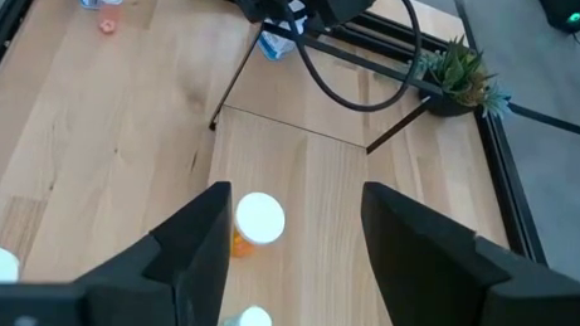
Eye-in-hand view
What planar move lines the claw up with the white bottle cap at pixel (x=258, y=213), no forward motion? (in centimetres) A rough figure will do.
1 left / 13 down

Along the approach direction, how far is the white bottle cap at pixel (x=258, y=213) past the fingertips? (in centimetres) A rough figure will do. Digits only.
22

